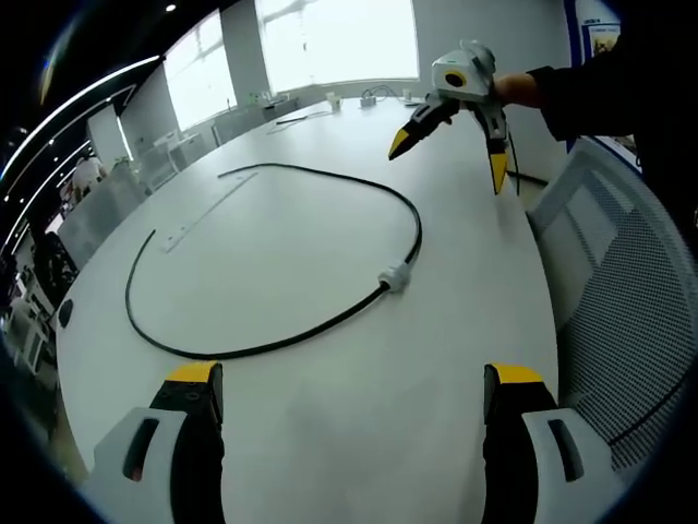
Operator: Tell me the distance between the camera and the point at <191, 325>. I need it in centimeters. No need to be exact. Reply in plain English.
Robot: Looking through the camera, the point at <191, 325> is about 21 cm away.
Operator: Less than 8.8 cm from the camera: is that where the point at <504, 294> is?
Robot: Nope.
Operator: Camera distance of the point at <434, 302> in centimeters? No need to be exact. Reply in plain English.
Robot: From the viewpoint of this photo, the point at <434, 302> is 21 cm away.
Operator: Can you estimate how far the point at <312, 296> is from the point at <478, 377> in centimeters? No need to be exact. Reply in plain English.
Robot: In the real scene, the point at <478, 377> and the point at <312, 296> are separated by 17 cm, point to point.
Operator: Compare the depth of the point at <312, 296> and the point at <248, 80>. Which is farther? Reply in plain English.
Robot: Looking at the point at <312, 296> and the point at <248, 80>, the one further back is the point at <248, 80>.
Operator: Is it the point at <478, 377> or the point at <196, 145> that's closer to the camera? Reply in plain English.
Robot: Looking at the point at <478, 377> and the point at <196, 145>, what sits nearer the lens is the point at <478, 377>.
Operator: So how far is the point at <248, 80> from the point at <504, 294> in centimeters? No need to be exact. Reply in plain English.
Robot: In the real scene, the point at <248, 80> and the point at <504, 294> are separated by 342 cm, point to point.
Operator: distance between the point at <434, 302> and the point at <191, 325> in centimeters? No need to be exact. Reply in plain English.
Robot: Measured in 3D, the distance from the point at <434, 302> to the point at <191, 325> is 27 cm.
